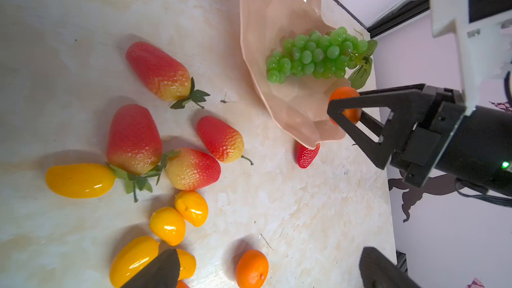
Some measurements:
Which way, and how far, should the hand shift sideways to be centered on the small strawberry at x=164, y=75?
Roughly 3.7 in to the left.
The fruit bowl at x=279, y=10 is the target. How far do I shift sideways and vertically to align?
0.8 in to the right and 5.4 in up to line up with the fruit bowl.
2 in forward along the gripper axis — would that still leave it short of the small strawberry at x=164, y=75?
yes
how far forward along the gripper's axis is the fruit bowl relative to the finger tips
11.8 in more.
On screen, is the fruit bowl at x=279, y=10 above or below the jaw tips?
The fruit bowl at x=279, y=10 appears above the jaw tips in the frame.
